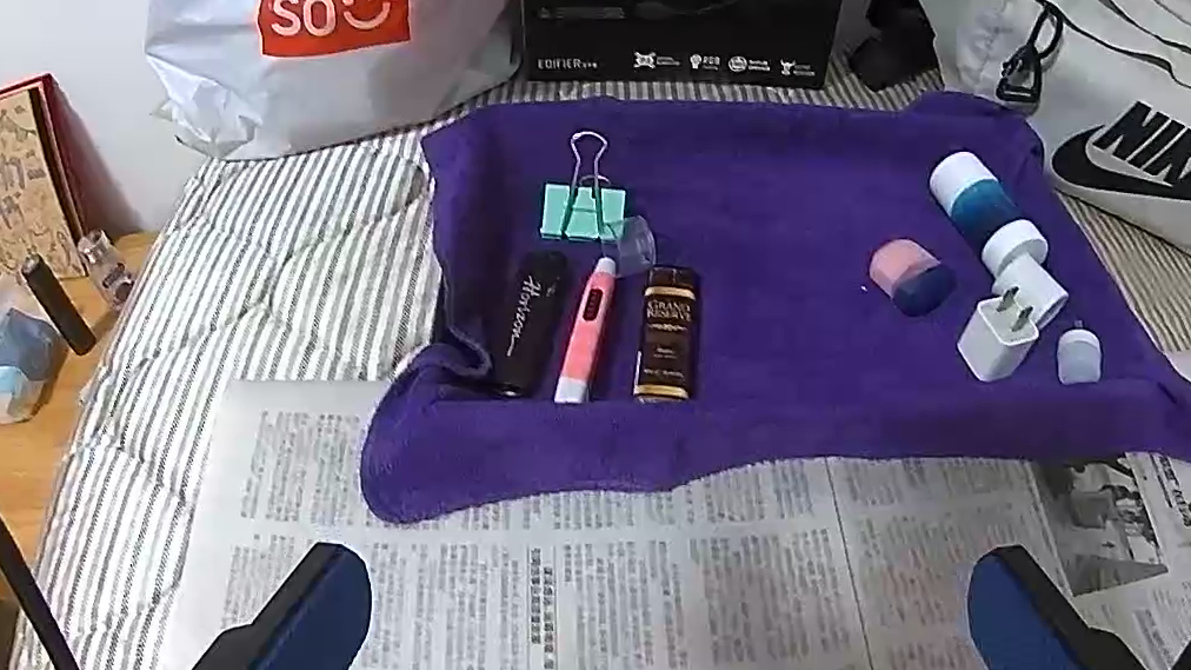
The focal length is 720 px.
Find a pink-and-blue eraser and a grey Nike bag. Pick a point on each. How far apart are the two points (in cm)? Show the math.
Pink-and-blue eraser: pixel (906, 277), depth: about 33.9 cm
Grey Nike bag: pixel (1151, 81), depth: about 35.1 cm
Offset across the image: about 22.2 cm
Depth offset = 35.1 - 33.9 = 1.2 cm
Straight-line distance = sqrt(offset across the image^2 + depth offset^2) = sqrt(22.2^2 + 1.2^2) = 22.2 cm
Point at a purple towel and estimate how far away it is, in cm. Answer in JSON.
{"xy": [764, 233], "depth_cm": 37.8}
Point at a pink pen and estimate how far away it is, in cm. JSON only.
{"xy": [589, 326], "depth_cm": 31.1}
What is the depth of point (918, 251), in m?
0.349
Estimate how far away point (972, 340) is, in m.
0.324
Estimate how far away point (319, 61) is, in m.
0.348
